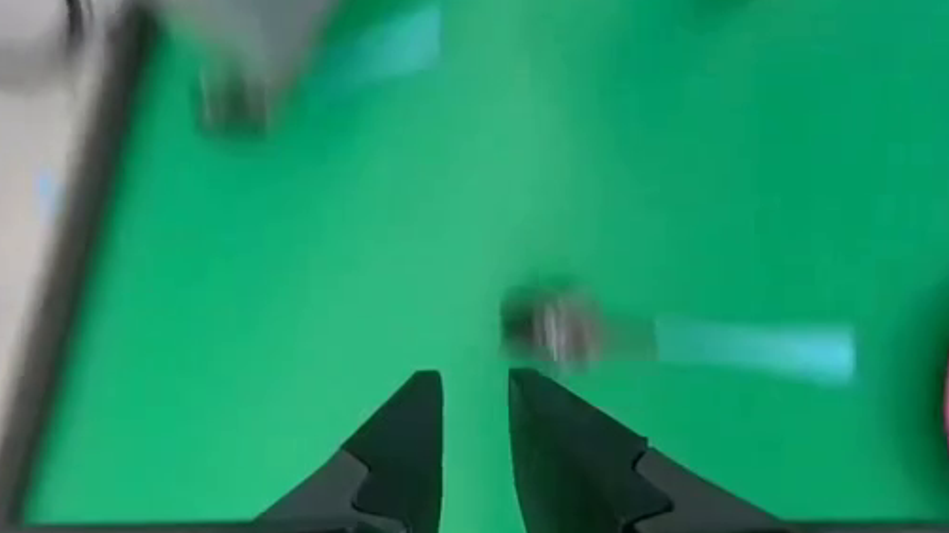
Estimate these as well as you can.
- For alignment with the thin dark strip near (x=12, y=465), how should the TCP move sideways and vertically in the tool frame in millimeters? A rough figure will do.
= left by 285, down by 187
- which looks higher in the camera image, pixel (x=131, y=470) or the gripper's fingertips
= the gripper's fingertips
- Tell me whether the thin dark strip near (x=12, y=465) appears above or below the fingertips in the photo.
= below
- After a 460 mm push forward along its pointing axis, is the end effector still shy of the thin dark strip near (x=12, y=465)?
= no
